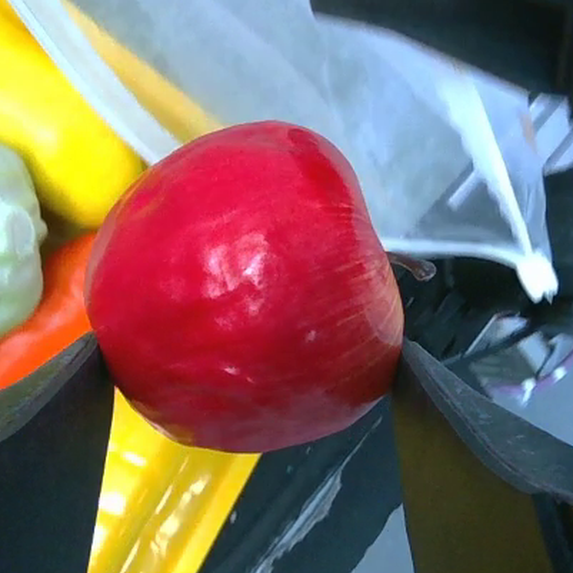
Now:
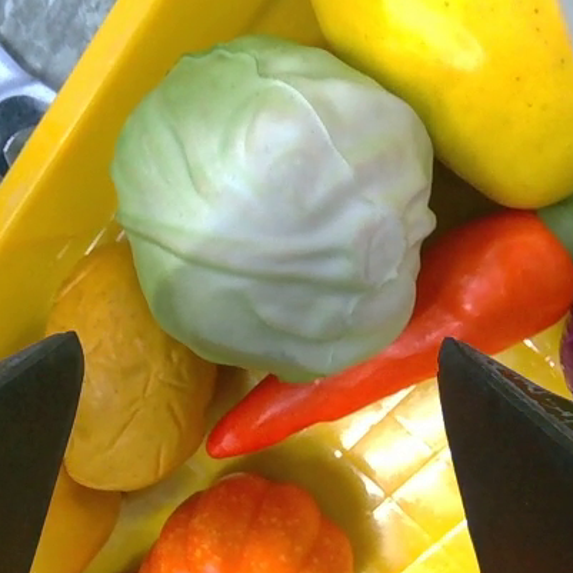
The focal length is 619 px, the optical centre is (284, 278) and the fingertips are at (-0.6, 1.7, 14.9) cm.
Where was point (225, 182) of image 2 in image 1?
out of view
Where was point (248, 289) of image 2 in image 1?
out of view
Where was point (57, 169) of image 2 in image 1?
out of view
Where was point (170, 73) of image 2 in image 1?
out of view
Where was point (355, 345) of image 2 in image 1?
[9, 307]
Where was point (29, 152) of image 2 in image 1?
out of view
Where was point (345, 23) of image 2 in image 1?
out of view
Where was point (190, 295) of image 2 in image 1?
out of view
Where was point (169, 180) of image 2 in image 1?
out of view
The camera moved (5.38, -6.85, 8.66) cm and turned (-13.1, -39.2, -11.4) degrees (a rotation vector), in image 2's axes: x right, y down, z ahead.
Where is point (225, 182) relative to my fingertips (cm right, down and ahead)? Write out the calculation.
Same point in image 1: out of view, so can't triangulate
Depth ≈ 14.2 cm
Right of the camera = (x - centre x) * depth / focal length = (225 - 284) * 14.2 / 619 = -1.4 cm
Down from the camera = (y - centre y) * depth / focal length = (182 - 278) * 14.2 / 619 = -2.2 cm
From the fingertips = (right, down, depth) - fingertips = (-1.4, -2.2, 14.2) - (-0.6, 1.7, 14.9) = (-0.8, -3.9, -0.7) cm
Is that point where the fingertips would close? no
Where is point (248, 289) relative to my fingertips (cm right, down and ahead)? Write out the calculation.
Same point in image 1: out of view, so can't triangulate
Depth ≈ 14.5 cm
Right of the camera = (x - centre x) * depth / focal length = (248 - 284) * 14.5 / 619 = -0.8 cm
Down from the camera = (y - centre y) * depth / focal length = (289 - 278) * 14.5 / 619 = 0.3 cm
From the fingertips = (right, down, depth) - fingertips = (-0.8, 0.3, 14.5) - (-0.6, 1.7, 14.9) = (-0.2, -1.4, -0.4) cm
Is that point where the fingertips would close? maybe
